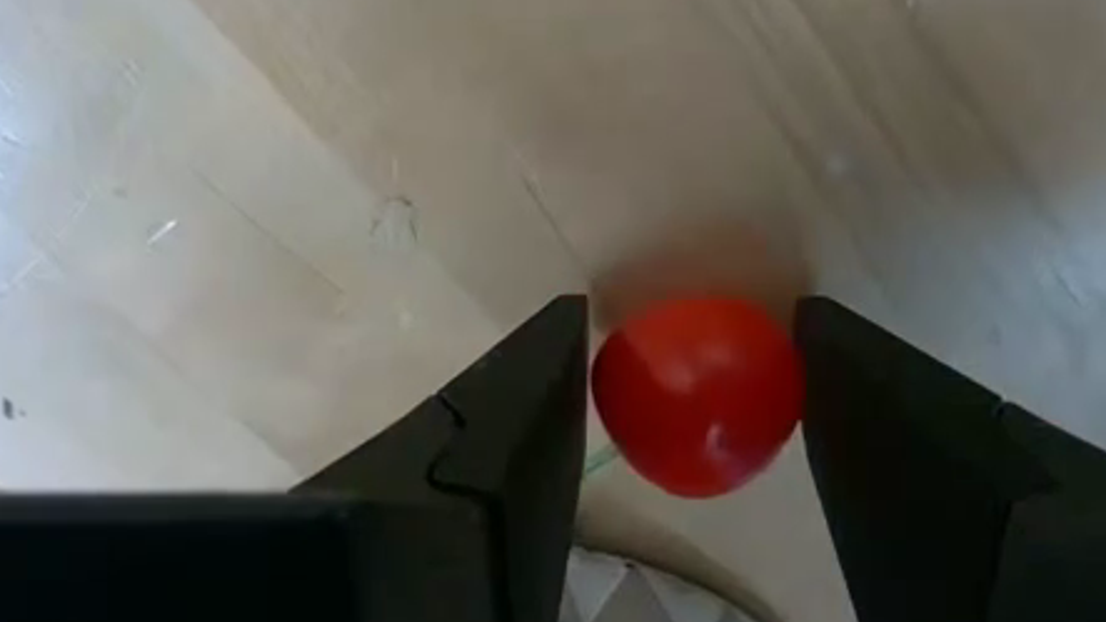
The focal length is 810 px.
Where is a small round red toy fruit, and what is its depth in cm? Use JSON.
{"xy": [695, 365], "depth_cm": 9.4}
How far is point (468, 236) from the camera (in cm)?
10.1
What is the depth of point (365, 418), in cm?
11.4
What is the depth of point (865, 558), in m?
0.08
